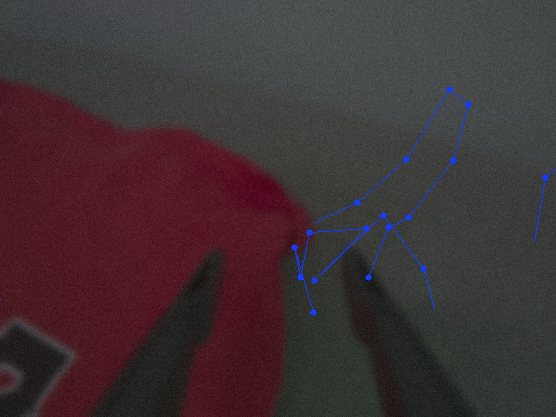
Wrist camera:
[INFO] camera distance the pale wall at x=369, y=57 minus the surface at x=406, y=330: 245 mm
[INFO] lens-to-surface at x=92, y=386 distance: 140 mm
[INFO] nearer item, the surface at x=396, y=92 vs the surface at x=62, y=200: the surface at x=62, y=200
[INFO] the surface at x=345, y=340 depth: 162 mm
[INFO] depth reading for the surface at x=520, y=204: 220 mm
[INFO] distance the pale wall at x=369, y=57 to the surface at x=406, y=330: 323 mm
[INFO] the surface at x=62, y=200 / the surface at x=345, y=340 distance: 203 mm
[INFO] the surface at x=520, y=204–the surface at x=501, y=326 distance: 104 mm
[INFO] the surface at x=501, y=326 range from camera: 171 mm
